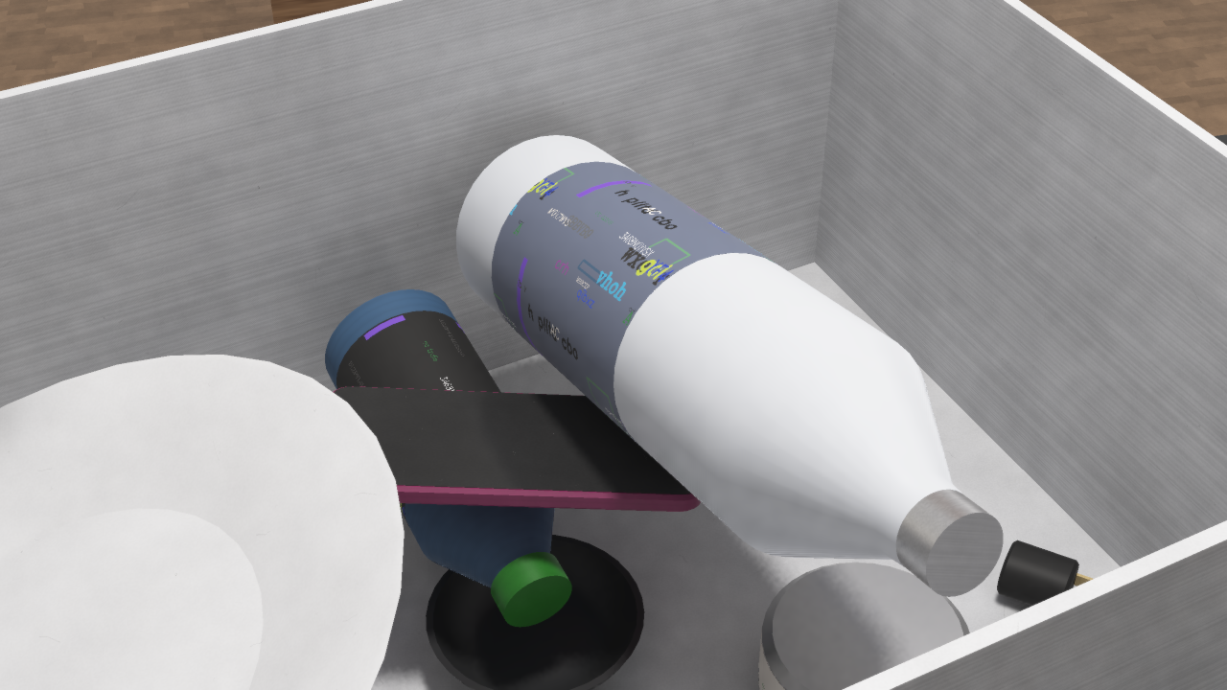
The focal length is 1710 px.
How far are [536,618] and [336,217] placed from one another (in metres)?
0.21

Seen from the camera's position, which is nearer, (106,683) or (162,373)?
(106,683)

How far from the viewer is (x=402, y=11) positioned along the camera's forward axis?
0.72m

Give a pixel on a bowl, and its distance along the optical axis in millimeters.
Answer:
(546, 646), 723 millimeters

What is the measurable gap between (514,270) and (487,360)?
154mm

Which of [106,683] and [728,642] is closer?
[106,683]

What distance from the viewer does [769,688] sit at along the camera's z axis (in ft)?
2.25

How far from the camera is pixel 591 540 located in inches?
30.54

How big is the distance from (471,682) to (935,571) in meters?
0.23

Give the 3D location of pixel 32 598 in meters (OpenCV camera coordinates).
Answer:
(-0.188, 0.082, 0.552)

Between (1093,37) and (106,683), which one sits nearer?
(106,683)

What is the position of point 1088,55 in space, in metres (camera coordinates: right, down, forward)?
(0.189, -0.115, 0.680)

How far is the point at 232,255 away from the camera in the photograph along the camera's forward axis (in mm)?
751

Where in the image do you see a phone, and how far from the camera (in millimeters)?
(512, 451), 680 millimeters

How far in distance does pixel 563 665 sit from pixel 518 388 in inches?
7.13

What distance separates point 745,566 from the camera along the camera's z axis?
2.503 feet

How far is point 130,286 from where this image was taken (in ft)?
2.41

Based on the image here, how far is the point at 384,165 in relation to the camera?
76.1 centimetres

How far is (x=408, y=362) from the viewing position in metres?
0.73
